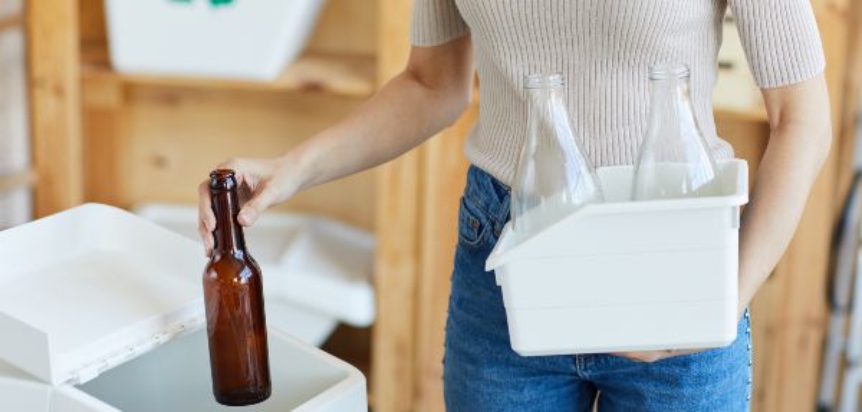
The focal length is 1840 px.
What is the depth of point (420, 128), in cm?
221.3
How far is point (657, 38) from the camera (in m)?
1.953
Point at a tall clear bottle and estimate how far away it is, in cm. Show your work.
Position in the image: (549, 162)
Endpoints: (546, 227), (550, 73)
Size in the image = √((550 - 546)² + (227 - 73)²) = 154 px
Actual size ≈ 15.8 cm
Depth = focal length · actual size / size in the image = 1840 · 15.8 / 154 = 188.8 cm
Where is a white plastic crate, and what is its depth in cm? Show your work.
Position in the image: (627, 272)
Endpoints: (506, 306), (736, 243)
Size in the image = √((736 - 506)² + (306 - 243)²) = 238 px
Actual size ≈ 23.0 cm
Depth = focal length · actual size / size in the image = 1840 · 23.0 / 238 = 177.8 cm
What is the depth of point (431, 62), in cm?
222.0
